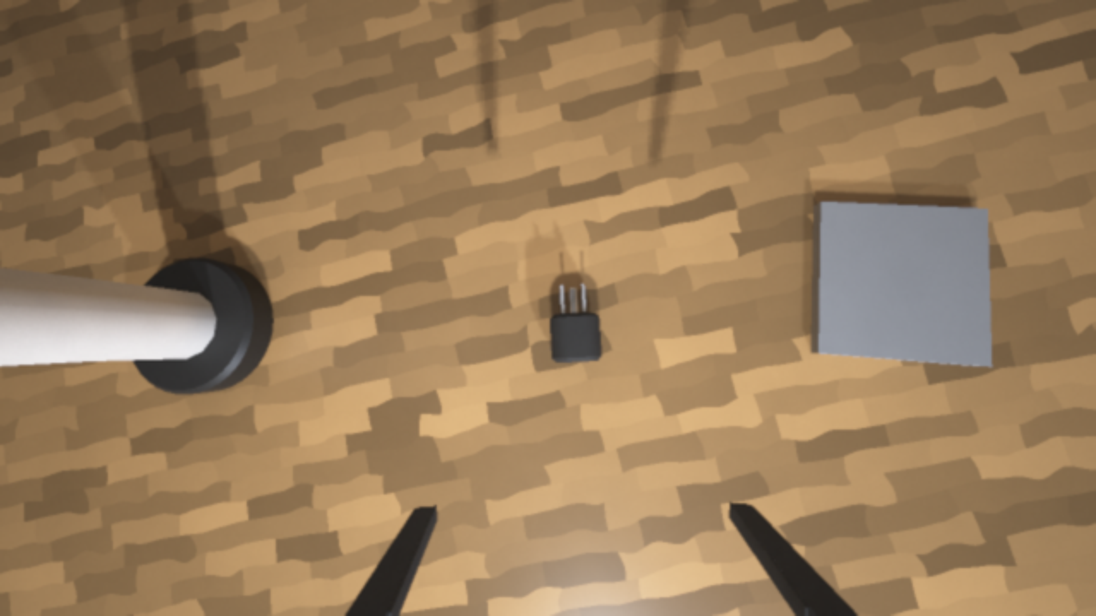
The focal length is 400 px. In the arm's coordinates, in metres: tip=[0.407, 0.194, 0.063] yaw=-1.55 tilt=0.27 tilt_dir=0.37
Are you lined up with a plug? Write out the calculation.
Plug: pixel (574, 332)
Where the gripper would land: (584, 424)
Offset right in the picture: about -0.005 m
Offset up in the picture: about 0.056 m
Picture right, in the arm's axes = (cos(yaw), sin(yaw)) = (cos(-1.55), sin(-1.55)) = (0.021, -1.000)
Picture up, in the arm's axes = (-sin(yaw), cos(yaw)) = (1.000, 0.021)
Move = offset right * picture right + offset up * picture up = -0.005 * (0.021, -1.000) + 0.056 * (1.000, 0.021) = (0.056, 0.006) m
Target = tip + move = (0.407, 0.194) + (0.056, 0.006) = (0.463, 0.200) m
Distance to move = sqrt(0.056^2 + 0.006^2) = 0.056 m
Lined up (within 0.02 m)? 0.056 >= 0.02, so no
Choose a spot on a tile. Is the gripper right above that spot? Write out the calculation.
Tile: pixel (901, 283)
Where the gripper would land: (584, 424)
Offset right in the picture: about 0.184 m
Offset up in the picture: about 0.083 m
Picture right, in the arm's axes = (cos(yaw), sin(yaw)) = (cos(-1.55), sin(-1.55)) = (0.021, -1.000)
Picture up, in the arm's axes = (-sin(yaw), cos(yaw)) = (1.000, 0.021)
Move = offset right * picture right + offset up * picture up = 0.184 * (0.021, -1.000) + 0.083 * (1.000, 0.021) = (0.087, -0.182) m
Target = tip + move = (0.407, 0.194) + (0.087, -0.182) = (0.494, 0.012) m
Distance to move = sqrt(0.087^2 + (-0.182)^2) = 0.202 m
Lined up (within 0.02 m)? 0.202 >= 0.02, so no
